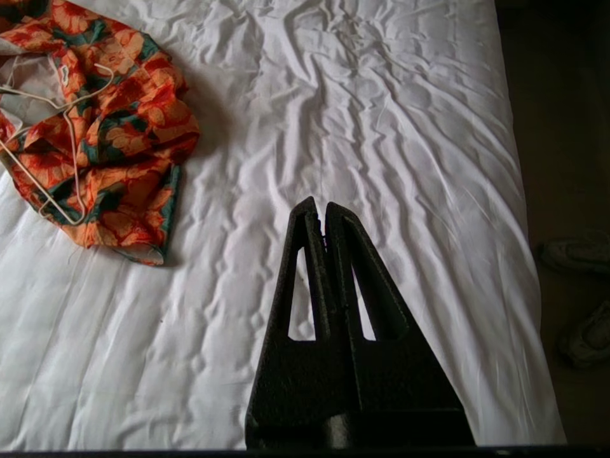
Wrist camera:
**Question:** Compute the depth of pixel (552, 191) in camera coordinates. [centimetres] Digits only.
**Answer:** 164.7

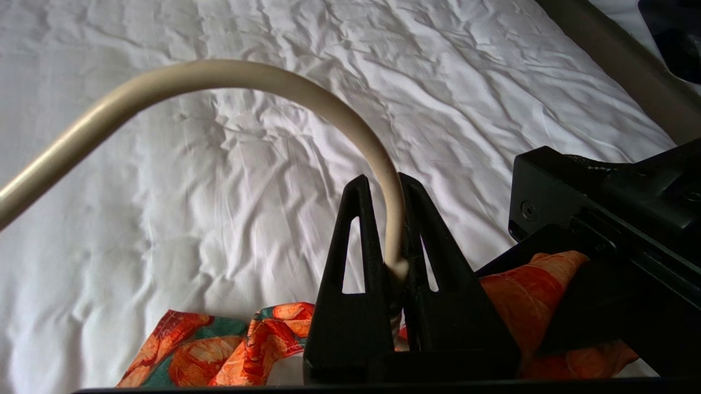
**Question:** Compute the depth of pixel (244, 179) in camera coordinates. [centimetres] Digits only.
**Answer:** 49.1

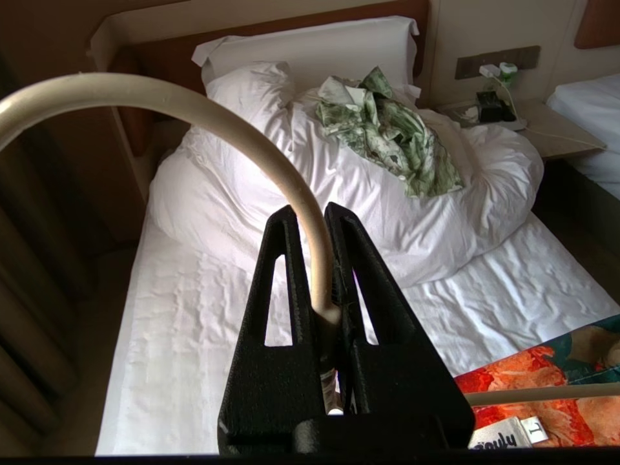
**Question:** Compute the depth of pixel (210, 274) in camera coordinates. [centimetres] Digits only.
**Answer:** 117.2

